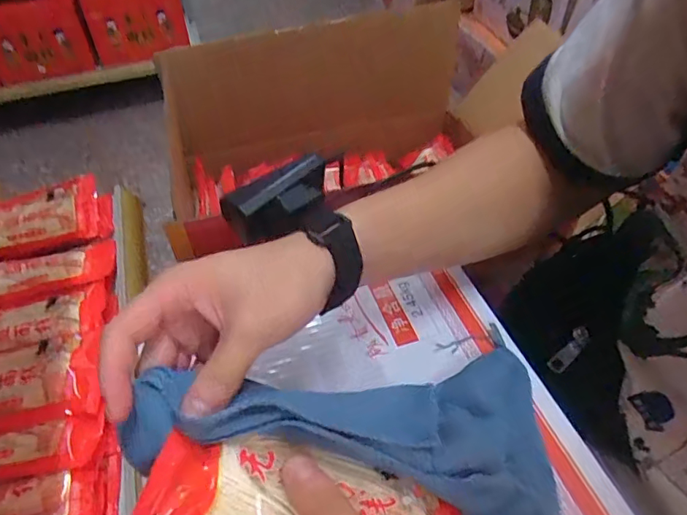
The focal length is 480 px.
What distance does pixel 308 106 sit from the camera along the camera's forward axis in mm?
754

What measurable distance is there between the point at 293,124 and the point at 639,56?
54.5 cm

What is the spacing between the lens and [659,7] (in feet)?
0.85

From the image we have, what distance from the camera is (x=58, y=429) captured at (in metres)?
0.34

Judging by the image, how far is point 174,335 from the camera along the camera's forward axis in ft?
0.86

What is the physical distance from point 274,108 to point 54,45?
112.5 cm

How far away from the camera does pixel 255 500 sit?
214mm

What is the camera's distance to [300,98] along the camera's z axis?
2.422 feet

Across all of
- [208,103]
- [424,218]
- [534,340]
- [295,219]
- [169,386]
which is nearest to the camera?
[169,386]

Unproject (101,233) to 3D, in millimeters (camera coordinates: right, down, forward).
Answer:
(-276, -27, 527)

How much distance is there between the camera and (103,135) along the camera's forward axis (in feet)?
4.59

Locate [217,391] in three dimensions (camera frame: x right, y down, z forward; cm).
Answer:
(-6.2, 6.6, 23.4)

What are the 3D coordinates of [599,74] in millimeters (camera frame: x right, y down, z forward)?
(150, -109, 304)

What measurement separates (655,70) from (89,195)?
0.53 metres

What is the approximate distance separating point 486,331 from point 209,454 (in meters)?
0.23

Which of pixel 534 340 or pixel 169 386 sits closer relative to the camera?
pixel 169 386

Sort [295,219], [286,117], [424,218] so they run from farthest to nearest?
1. [286,117]
2. [424,218]
3. [295,219]

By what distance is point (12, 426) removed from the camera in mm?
343

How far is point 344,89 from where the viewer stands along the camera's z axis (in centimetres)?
76.6

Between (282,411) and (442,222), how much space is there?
17.4 centimetres

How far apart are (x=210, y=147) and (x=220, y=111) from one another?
0.183 feet

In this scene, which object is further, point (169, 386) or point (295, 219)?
point (295, 219)

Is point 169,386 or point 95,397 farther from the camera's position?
point 95,397
